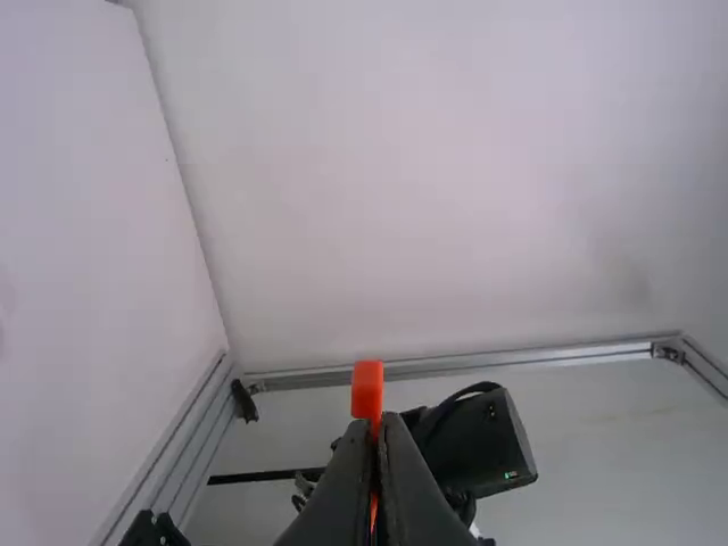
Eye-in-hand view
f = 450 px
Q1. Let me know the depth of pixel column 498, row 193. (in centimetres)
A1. About 88.9cm.

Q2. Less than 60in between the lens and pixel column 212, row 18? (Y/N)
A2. Y

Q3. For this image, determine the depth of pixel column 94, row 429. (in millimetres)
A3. Close to 580mm.

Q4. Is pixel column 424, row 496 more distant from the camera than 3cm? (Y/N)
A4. Y

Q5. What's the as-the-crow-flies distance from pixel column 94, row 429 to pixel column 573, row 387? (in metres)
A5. Around 0.887m.

